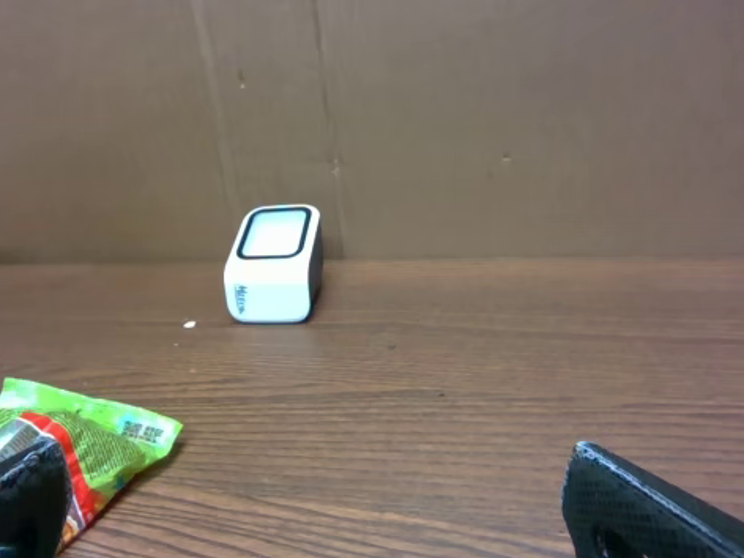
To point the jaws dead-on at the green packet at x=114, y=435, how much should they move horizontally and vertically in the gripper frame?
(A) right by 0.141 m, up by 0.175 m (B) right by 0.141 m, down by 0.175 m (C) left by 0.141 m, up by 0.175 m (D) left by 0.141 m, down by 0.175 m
D
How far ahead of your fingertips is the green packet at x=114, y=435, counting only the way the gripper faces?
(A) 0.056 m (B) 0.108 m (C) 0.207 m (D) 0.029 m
C
